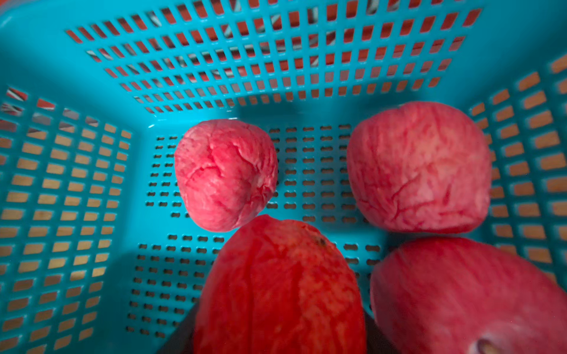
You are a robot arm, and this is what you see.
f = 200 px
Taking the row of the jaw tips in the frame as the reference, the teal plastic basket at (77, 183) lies above it.
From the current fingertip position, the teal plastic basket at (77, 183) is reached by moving 164 mm left, 8 mm up and 76 mm forward.
